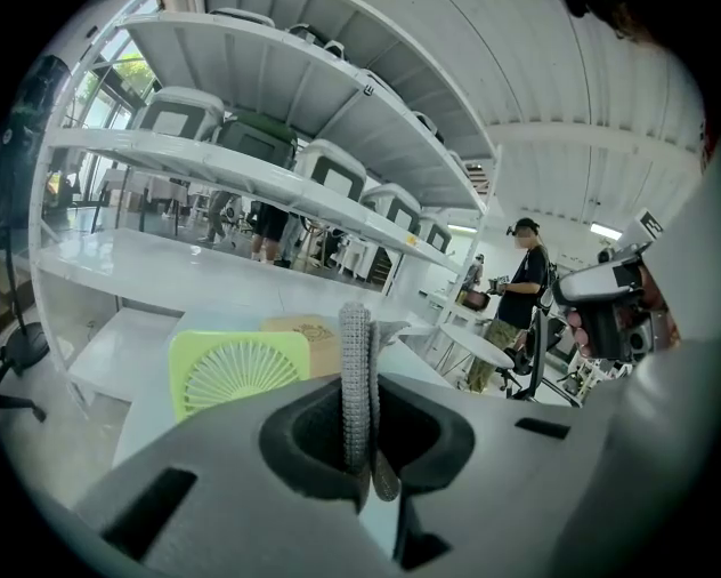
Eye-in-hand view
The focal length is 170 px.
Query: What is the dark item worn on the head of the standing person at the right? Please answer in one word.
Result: Cap
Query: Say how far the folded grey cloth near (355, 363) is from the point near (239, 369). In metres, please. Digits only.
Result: 0.123
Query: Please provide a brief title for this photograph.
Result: Gripper Beside White Storage Shelves
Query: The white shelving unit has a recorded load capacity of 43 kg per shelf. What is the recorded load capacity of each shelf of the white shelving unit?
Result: 43 kg per shelf
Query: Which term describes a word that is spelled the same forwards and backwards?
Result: A palindrome
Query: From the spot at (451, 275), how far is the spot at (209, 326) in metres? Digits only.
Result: 5.080
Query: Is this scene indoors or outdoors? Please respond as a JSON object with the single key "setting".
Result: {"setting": "indoors"}
